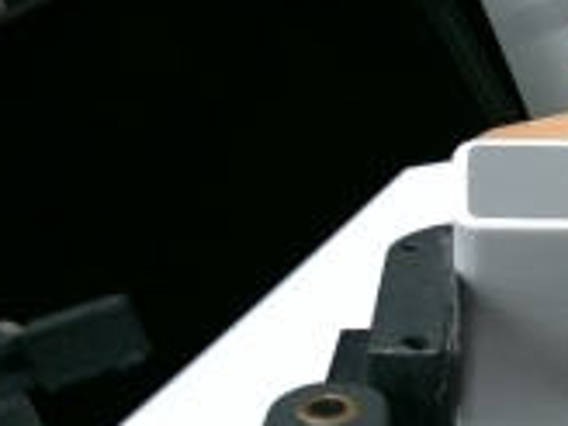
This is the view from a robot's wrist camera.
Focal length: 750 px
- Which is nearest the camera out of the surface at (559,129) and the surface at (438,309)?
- the surface at (438,309)
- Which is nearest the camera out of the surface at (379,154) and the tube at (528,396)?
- the tube at (528,396)
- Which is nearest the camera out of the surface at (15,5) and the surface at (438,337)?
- the surface at (438,337)
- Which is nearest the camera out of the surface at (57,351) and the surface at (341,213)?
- the surface at (57,351)
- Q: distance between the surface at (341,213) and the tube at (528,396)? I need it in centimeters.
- approximately 157.0 centimeters
